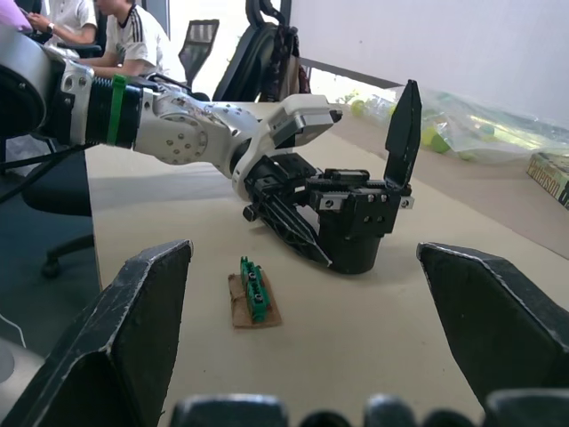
Input: How far is the surface at [373, 259] from where the picture was taken?
[A] 968 millimeters
[B] 1835 millimeters
[C] 270 millimeters
[D] 511 millimeters
Output: C
Input: How far is the surface at [28, 52] from where the picture was taken?
[A] 540 millimeters
[B] 248 millimeters
Output: B
Input: How far is the surface at [280, 20] from where the picture was taken?
[A] 491 millimeters
[B] 1047 millimeters
Output: B
Input: How far is the surface at [535, 240] from where the picture was taken?
[A] 344 millimeters
[B] 194 millimeters
[C] 110 millimeters
[D] 608 millimeters
Output: A
Input: How far is the surface at [253, 192] from where the picture was taken?
[A] 744 millimeters
[B] 471 millimeters
[C] 188 millimeters
[D] 298 millimeters
Output: D
